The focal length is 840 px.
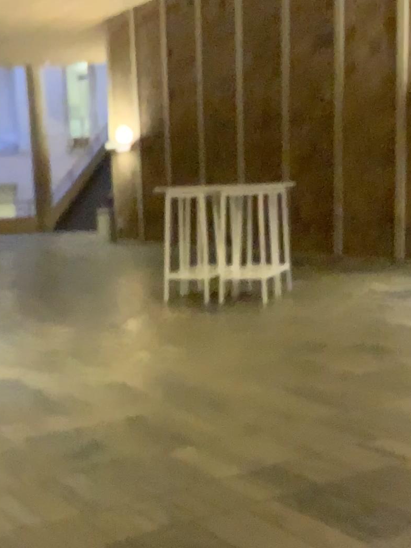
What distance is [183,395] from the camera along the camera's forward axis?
474 centimetres

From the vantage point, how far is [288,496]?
3206 mm

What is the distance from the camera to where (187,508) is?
3.12 m

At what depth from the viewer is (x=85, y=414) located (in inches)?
174

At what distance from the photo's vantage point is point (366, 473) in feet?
11.3

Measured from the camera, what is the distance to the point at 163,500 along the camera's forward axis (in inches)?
126
